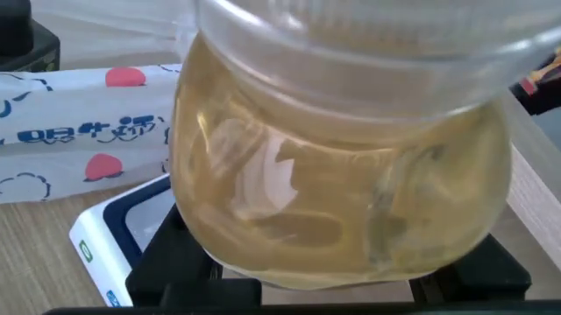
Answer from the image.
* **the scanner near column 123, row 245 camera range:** 217 millimeters
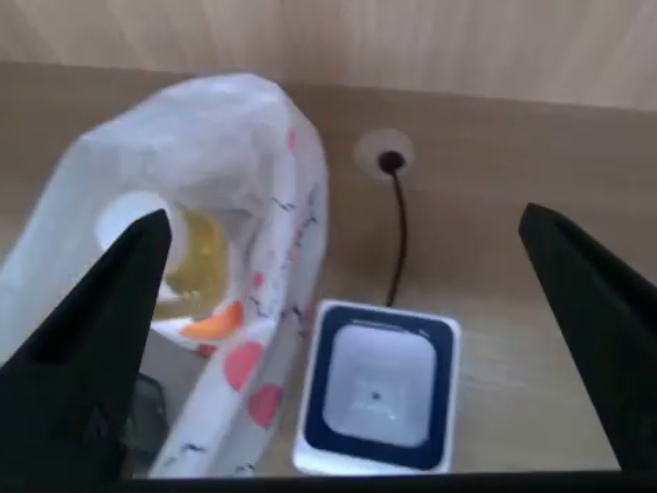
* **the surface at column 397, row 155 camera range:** 451 millimeters
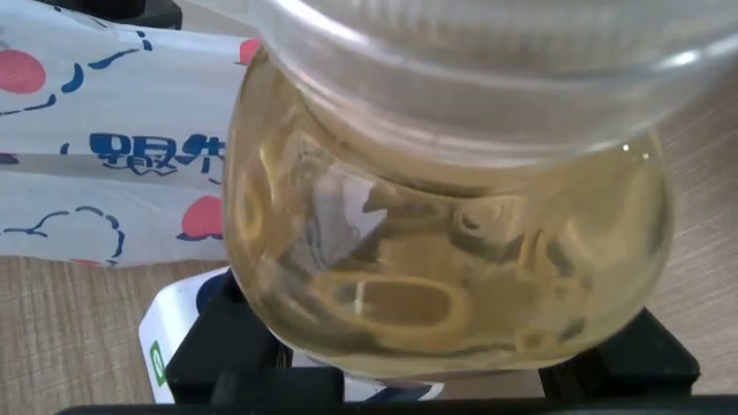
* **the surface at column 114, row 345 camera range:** 181 millimeters
